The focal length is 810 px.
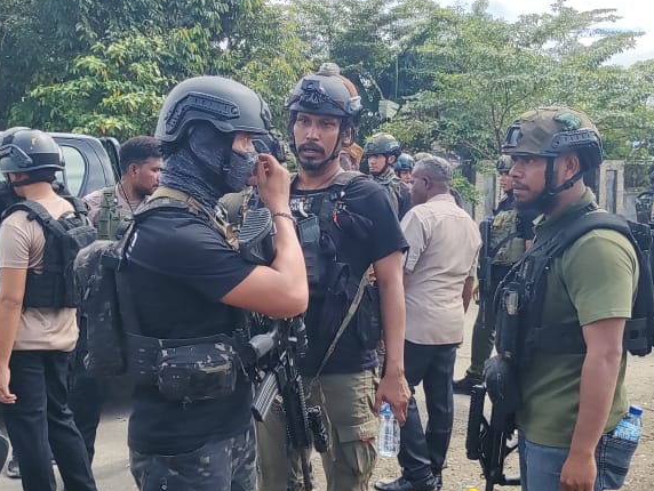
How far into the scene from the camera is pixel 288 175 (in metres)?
2.57

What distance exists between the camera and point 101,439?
582 centimetres

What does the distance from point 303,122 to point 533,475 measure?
5.17ft

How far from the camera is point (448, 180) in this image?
5.90m

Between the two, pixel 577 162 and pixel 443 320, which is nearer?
pixel 577 162

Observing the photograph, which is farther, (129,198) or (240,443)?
(129,198)

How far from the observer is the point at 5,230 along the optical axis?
3.88m

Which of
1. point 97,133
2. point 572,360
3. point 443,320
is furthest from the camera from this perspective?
point 97,133

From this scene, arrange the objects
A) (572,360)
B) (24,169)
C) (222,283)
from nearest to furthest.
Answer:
1. (222,283)
2. (572,360)
3. (24,169)

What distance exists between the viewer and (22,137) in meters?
4.07

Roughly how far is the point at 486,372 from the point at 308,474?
0.75m

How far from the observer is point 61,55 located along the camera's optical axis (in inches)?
584

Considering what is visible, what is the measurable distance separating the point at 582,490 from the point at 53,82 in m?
13.9

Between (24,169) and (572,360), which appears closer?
(572,360)

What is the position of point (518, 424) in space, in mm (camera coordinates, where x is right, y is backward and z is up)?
(686, -2942, -647)

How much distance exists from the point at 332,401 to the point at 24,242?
180 centimetres

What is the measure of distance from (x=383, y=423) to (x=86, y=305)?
1.87 m

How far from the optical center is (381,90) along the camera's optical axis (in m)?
24.6

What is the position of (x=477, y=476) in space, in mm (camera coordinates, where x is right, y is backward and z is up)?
(977, -5307, -1518)

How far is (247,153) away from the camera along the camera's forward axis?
96.4 inches

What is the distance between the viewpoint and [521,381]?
289 centimetres

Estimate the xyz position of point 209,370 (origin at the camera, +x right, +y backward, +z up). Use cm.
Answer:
(-33, -225, -35)

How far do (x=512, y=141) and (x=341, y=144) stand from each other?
75 cm
